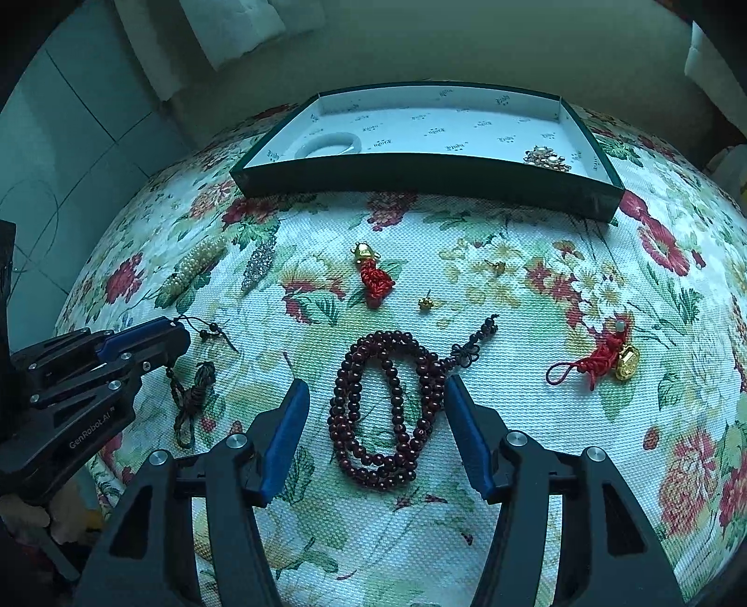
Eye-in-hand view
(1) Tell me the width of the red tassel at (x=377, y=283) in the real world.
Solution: 16mm.
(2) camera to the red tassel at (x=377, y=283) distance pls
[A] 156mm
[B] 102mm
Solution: [A]
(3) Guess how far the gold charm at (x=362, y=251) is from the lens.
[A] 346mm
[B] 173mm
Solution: [B]
